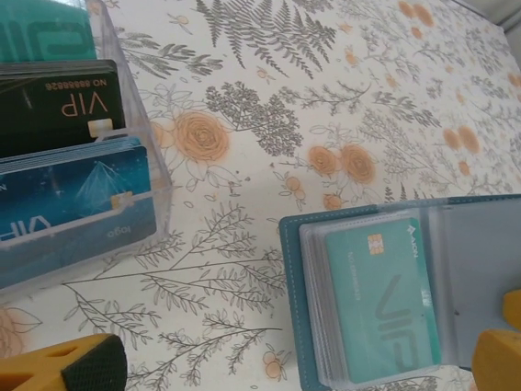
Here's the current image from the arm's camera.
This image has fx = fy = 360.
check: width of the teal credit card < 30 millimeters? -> No.
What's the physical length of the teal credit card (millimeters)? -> 84 millimeters.
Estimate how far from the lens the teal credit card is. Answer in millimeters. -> 198 millimeters.
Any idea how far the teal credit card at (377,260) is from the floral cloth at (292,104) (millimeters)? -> 176 millimeters.
